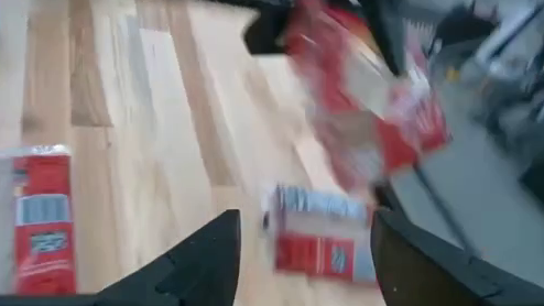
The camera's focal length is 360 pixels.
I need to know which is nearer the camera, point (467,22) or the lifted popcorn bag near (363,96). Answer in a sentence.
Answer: It's the lifted popcorn bag near (363,96).
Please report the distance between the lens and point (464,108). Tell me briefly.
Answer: 2.76 m, roughly.
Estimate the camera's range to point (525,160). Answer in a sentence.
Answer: I'd say 2.55 m.
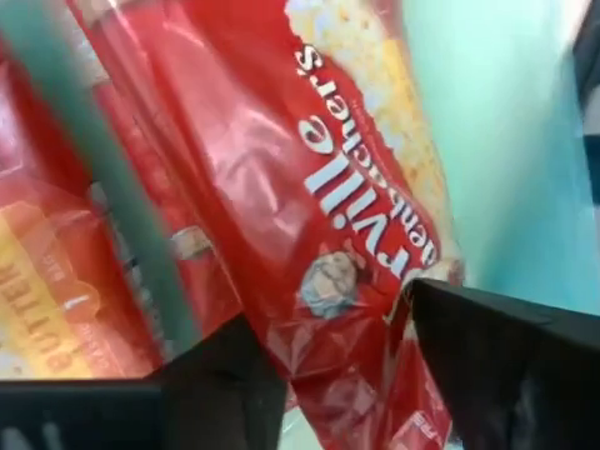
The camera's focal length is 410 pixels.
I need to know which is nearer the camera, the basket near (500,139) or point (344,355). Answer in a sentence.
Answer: It's point (344,355).
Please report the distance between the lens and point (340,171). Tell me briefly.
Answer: 0.09 m, roughly.
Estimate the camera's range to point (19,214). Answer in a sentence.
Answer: I'd say 0.10 m.
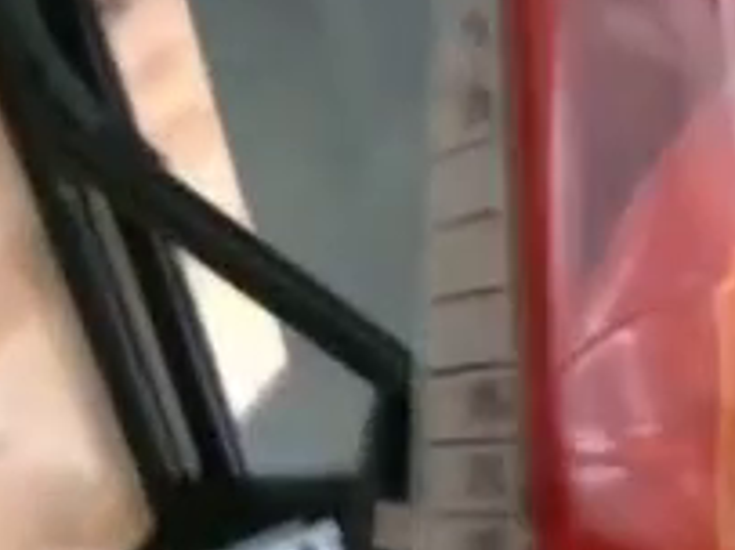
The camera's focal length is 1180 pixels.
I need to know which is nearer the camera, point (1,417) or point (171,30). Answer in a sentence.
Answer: It's point (1,417).
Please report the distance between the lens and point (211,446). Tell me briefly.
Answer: 0.70 m, roughly.
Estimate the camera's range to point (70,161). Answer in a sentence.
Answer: I'd say 0.63 m.
